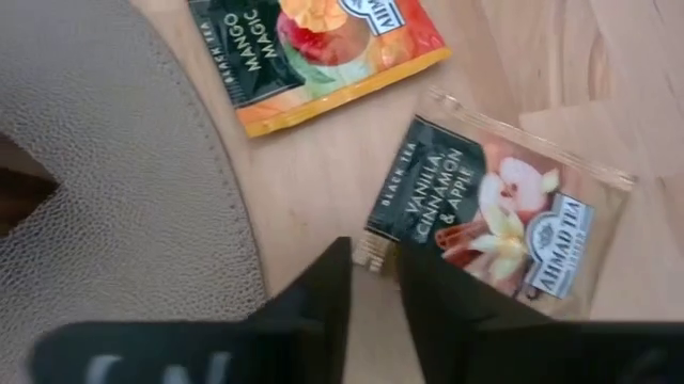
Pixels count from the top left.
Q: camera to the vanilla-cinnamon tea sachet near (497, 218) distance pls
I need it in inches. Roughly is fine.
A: 4in
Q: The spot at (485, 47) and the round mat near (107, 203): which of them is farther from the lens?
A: the spot at (485, 47)
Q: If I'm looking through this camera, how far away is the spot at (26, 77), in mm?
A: 92mm
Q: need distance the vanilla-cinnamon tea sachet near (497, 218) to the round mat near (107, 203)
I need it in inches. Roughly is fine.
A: 4in
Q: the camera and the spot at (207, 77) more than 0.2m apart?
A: nope
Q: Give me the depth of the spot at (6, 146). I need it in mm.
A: 88mm
